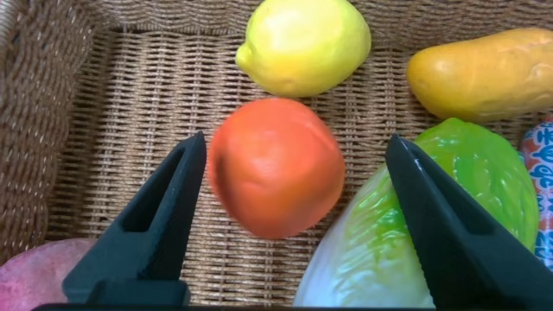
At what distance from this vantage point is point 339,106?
0.215 meters

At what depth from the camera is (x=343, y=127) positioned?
211 millimetres

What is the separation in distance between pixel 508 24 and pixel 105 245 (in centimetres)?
28.3

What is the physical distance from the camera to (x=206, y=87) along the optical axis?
0.708 ft

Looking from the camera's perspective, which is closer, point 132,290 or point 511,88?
point 132,290

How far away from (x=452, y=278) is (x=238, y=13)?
0.205 m

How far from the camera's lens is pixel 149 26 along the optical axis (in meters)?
0.220

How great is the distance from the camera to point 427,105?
0.198m

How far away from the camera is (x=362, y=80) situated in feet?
0.730

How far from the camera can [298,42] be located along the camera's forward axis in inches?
6.28

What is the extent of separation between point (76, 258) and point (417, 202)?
0.505ft

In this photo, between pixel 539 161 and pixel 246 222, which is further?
pixel 539 161

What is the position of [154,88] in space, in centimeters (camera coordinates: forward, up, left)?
(21.3, 5.4, 9.2)

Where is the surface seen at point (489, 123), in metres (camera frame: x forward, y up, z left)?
(0.220, 0.028, -0.170)

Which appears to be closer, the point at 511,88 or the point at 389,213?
the point at 389,213

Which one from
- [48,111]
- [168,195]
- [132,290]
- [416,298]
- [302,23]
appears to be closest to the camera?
[132,290]

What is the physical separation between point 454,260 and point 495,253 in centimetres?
1.1

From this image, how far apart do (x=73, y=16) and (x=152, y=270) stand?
0.207 m

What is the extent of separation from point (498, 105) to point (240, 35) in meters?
0.190

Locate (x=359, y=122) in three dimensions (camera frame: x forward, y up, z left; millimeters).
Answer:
(213, 28, -65)

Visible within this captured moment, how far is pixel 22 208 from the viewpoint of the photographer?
0.531ft

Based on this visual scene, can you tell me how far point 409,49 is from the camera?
0.230 meters

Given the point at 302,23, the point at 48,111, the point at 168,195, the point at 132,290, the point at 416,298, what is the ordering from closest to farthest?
the point at 132,290 < the point at 168,195 < the point at 416,298 < the point at 302,23 < the point at 48,111
